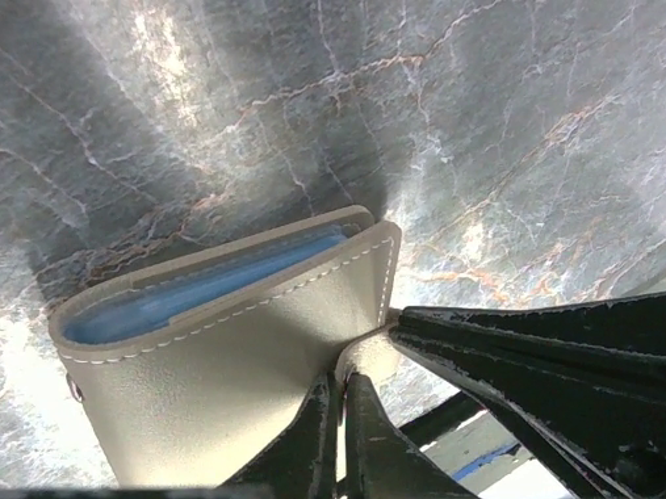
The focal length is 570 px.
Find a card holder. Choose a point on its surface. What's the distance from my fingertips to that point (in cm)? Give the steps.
Where the fingertips would meet: at (343, 388), depth ≈ 14.9 cm
Card holder: at (218, 360), depth ≈ 12.1 cm
Forward = object depth − fingertip depth = 12.1 − 14.9 = -2.8 cm
Right of the fingertips ≈ -2.6 cm
Down from the fingertips ≈ -0.9 cm
Total distance = √(forward² + right² + down²) = √((-2.8)² + (-2.6)² + (-0.9)²) = 3.9 cm
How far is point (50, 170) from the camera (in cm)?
9.3
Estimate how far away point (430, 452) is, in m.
0.275
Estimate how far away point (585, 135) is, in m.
0.170
